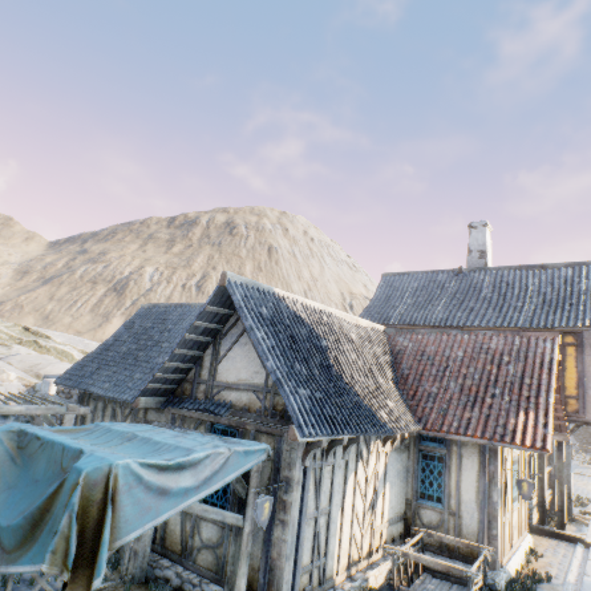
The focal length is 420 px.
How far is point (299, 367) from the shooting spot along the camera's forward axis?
8.93m

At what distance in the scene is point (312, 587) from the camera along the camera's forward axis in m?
8.19

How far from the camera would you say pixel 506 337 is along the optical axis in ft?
41.0

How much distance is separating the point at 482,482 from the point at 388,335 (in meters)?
5.77

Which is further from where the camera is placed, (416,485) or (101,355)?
(101,355)

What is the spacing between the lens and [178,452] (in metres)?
6.81

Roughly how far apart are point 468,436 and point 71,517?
8.78 meters

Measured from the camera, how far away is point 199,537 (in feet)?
29.5

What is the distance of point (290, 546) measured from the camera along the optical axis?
25.4 ft

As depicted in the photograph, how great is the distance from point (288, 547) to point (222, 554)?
61.9 inches

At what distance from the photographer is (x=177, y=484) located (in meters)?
6.40

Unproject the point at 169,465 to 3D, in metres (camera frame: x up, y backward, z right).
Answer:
(-2.43, -6.30, -1.77)

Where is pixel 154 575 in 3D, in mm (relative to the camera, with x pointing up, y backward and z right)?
(-5724, -9089, -2827)

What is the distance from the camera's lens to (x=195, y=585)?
8.43m

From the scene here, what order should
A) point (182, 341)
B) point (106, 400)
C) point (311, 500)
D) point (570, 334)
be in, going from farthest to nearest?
point (570, 334), point (106, 400), point (182, 341), point (311, 500)

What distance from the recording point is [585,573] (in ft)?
35.8

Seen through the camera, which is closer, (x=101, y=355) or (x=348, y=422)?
(x=348, y=422)

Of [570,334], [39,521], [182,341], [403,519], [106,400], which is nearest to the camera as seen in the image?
[39,521]

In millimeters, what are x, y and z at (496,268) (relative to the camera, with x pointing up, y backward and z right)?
(1149, -18344, 9000)

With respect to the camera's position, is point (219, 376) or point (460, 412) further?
point (460, 412)

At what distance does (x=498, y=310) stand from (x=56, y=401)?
15320 mm

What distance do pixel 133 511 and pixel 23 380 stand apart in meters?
17.3

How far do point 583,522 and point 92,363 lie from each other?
18510mm
